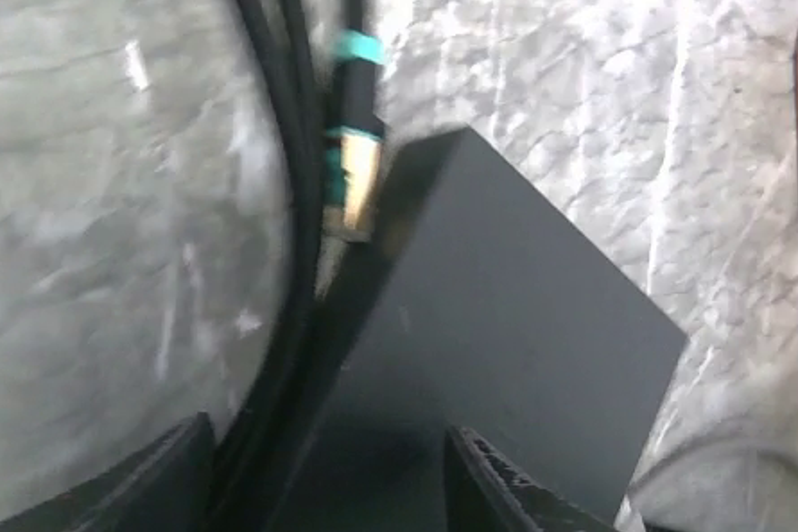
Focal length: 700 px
Query: Along the tool's pointing axis, how far past the tip is the connector at (352, 122)? Round it. Tell me briefly.
Result: I'd say 6 cm.
Query: Does the extended centerline of the gripper come within 1.8 cm of the connector at (352, 122)? Answer yes or no.
Result: No.
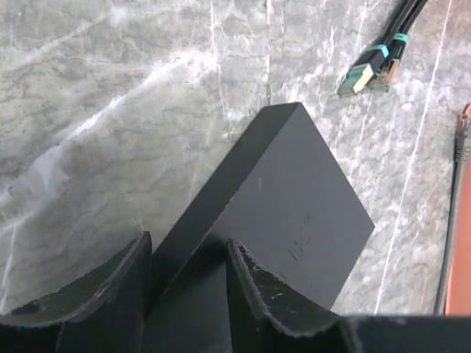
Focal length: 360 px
Query: Along the tool's pointing axis, how far past the tip is the connector at (465, 131)? Round it. Tell me briefly.
Result: I'd say 17 cm.
